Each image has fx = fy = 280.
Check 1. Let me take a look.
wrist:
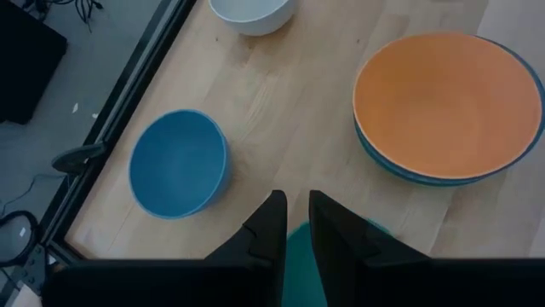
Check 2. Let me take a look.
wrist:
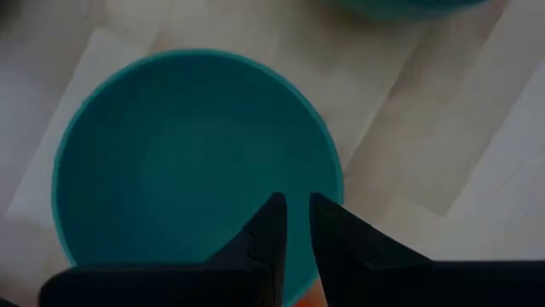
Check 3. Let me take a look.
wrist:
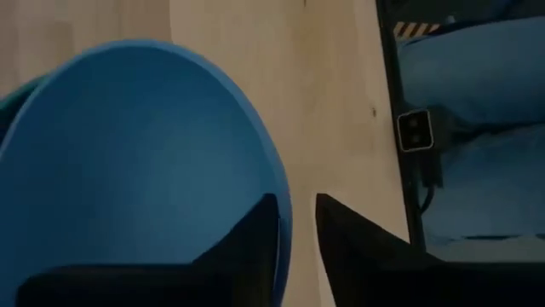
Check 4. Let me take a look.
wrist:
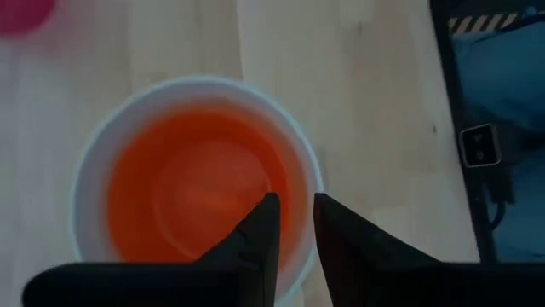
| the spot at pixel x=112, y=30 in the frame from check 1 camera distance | 172.3 cm |
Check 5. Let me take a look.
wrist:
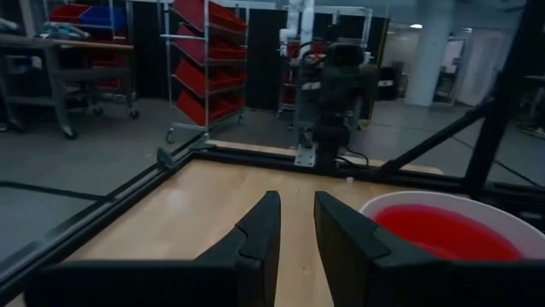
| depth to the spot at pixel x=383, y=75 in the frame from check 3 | 33.1 cm |
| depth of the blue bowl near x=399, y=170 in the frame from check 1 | 27.2 cm |
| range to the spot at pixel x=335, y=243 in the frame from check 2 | 7.5 cm |
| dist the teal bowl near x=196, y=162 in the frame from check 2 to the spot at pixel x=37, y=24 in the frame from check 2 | 15.9 cm |
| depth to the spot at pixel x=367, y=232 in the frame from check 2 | 7.1 cm |
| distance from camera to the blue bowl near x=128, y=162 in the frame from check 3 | 15.6 cm |
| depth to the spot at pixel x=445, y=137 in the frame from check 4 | 32.7 cm |
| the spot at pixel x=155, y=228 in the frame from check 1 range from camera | 43.1 cm |
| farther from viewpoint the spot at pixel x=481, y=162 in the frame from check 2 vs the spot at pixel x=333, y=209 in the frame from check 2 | the spot at pixel x=481, y=162 in the frame from check 2 |
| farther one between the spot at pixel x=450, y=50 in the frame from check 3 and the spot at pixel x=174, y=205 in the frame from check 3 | the spot at pixel x=450, y=50 in the frame from check 3 |
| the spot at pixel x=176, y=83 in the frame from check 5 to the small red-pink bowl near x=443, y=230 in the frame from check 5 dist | 360.7 cm |
